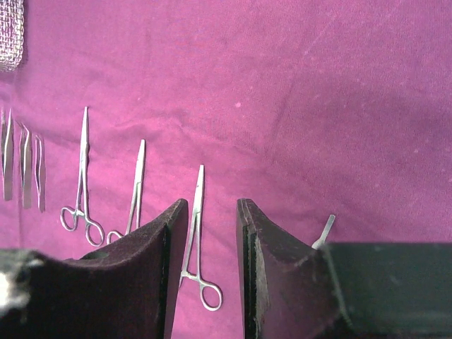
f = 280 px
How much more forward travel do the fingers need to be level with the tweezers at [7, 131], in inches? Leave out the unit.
7.3

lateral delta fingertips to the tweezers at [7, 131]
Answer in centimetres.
left by 26.8

